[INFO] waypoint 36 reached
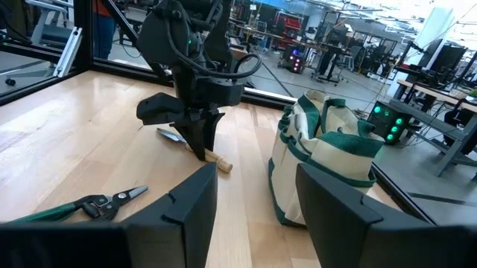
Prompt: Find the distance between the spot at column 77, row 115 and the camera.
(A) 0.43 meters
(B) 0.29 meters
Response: A

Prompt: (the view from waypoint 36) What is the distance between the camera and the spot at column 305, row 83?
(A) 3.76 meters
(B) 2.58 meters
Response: A

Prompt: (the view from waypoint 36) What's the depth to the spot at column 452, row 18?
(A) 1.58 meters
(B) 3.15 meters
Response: B

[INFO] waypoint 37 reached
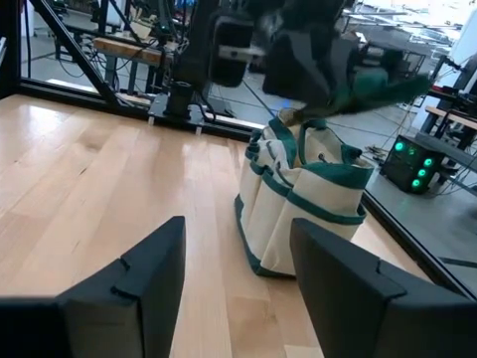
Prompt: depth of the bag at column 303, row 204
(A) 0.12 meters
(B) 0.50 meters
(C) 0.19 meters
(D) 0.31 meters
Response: D

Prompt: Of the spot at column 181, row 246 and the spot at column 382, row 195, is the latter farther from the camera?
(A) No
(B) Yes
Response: B

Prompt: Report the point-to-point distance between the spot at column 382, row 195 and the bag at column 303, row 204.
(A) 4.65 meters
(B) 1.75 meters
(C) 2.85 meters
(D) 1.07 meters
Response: C

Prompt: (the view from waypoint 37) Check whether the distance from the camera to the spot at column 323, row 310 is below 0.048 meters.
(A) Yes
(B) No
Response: B

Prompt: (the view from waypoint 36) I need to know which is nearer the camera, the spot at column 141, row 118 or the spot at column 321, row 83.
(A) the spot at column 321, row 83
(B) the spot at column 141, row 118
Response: B

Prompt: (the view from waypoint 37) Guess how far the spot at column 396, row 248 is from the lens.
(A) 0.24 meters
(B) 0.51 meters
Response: B

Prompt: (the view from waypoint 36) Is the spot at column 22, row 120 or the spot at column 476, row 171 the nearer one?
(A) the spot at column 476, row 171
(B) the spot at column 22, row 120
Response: B

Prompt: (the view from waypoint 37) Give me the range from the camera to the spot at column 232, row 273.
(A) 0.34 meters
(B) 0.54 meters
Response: A

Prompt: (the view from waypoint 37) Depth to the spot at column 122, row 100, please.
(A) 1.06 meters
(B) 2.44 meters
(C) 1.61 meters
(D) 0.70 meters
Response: D

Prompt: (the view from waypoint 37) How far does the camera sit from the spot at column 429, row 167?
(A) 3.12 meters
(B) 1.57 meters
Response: A

